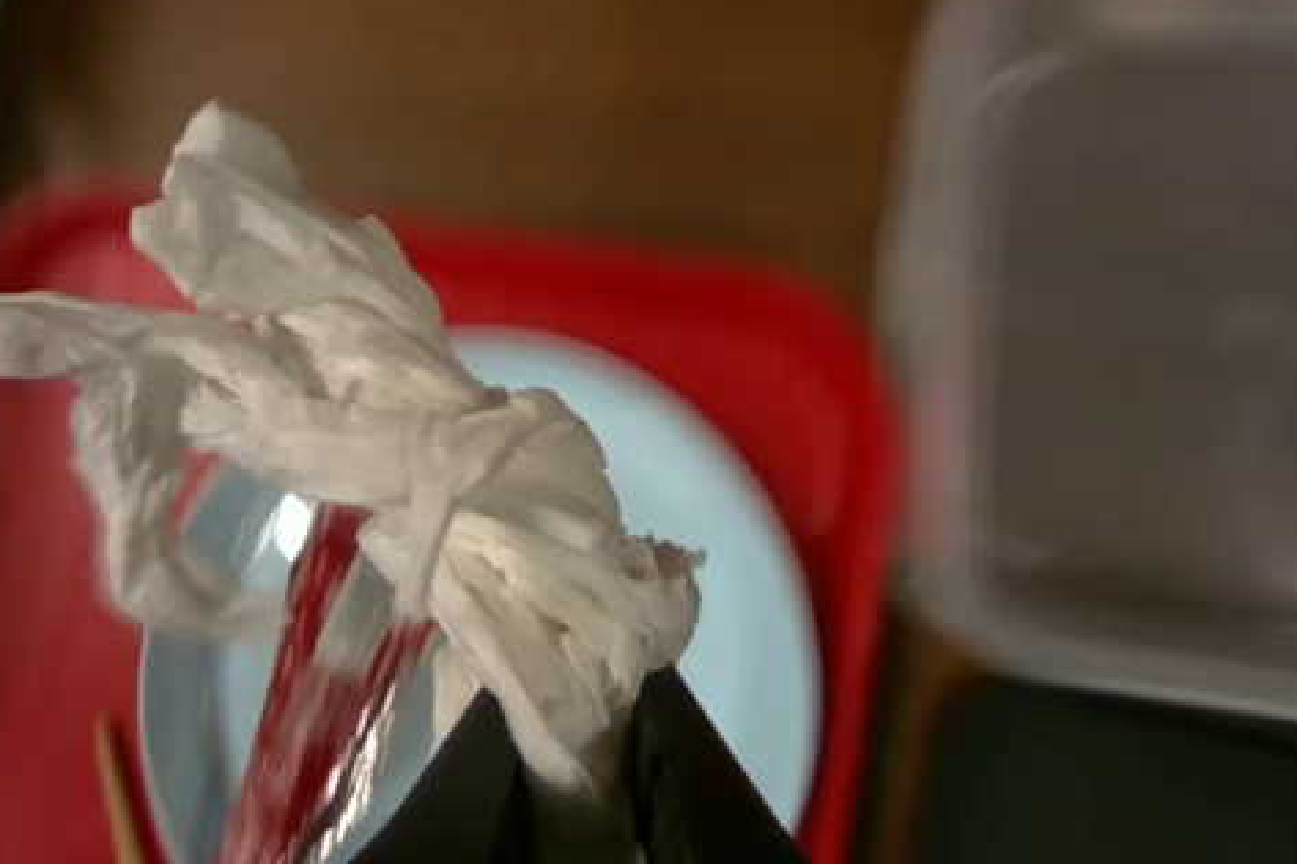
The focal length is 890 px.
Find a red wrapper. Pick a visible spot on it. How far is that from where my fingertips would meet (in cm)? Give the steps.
Where the fingertips would meet: at (581, 695), depth ~ 9.5 cm
Red wrapper: at (352, 645), depth ~ 23.7 cm
Ahead = object depth - fingertip depth = 23.7 - 9.5 = 14.2 cm
Right of the fingertips ~ -6.2 cm
Down from the fingertips ~ 3.9 cm
Distance = sqrt(ahead**2 + right**2 + down**2) = sqrt(14.2**2 + (-6.2)**2 + 3.9**2) = 16.0 cm
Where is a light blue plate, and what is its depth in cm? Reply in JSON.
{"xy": [692, 497], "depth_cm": 24.2}
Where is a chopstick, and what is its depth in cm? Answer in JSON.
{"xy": [119, 810], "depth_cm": 26.1}
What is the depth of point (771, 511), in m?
0.250
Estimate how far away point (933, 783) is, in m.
0.233
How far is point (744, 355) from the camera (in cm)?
25.9
